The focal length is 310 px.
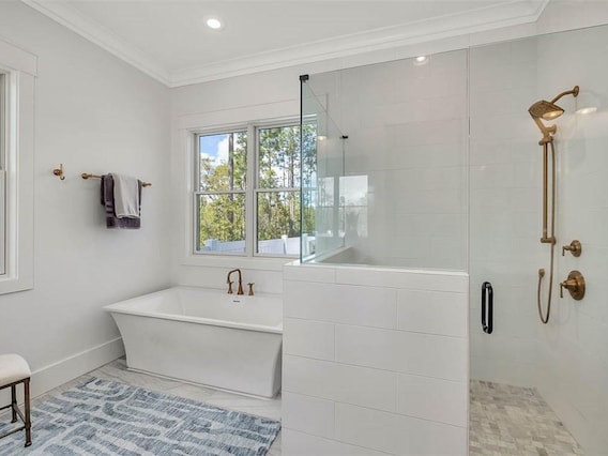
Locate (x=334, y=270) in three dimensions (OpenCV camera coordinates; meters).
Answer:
(0.15, 0.20, 1.48)

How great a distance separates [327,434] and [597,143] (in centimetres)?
190

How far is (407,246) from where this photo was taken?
1.76m

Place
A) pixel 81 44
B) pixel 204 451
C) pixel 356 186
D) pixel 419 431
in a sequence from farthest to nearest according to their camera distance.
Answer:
1. pixel 81 44
2. pixel 356 186
3. pixel 204 451
4. pixel 419 431

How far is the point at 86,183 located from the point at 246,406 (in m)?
2.07

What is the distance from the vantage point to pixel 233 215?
326 centimetres

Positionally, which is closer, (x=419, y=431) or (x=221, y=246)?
(x=419, y=431)

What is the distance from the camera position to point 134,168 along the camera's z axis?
9.50 ft

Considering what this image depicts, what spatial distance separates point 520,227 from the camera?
7.13 feet

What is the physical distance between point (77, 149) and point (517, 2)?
3.39 m

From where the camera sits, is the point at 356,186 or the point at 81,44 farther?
the point at 81,44

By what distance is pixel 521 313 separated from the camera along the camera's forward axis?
2217 mm

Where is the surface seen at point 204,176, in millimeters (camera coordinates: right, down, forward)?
(-1061, -556, 3381)

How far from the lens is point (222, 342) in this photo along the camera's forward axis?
7.02 feet

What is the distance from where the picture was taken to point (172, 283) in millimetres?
3339

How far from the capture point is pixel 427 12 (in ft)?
7.62

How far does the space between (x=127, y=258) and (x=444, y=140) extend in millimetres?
2743

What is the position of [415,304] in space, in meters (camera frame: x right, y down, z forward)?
(0.48, 0.33, 1.34)

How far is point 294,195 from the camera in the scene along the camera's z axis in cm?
301

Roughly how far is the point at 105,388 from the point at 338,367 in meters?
1.81

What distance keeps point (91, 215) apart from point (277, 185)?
158cm

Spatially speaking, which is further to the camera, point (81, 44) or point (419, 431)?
point (81, 44)

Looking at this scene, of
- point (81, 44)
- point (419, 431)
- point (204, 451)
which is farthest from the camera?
point (81, 44)
